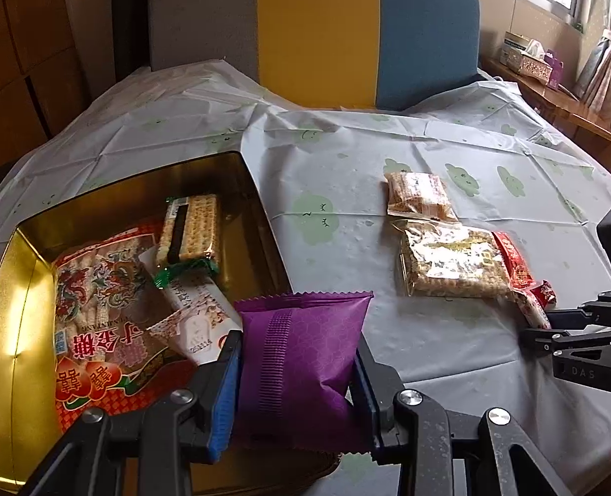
Question: Less than 70 cm from the camera: is that where the spot at column 197, row 165 is?
Answer: yes

Question: Less than 200 cm from the camera: is that where the spot at column 232, row 28 is?
Answer: yes

Question: Less than 6 cm from the camera: is that where the spot at column 343, row 316 is?
Answer: no

Question: Less than 9 cm from the camera: is that where the spot at column 528, row 401 is?
Answer: no

Question: Less than 12 cm from the camera: is that where the spot at column 238, row 175 is?
Answer: no

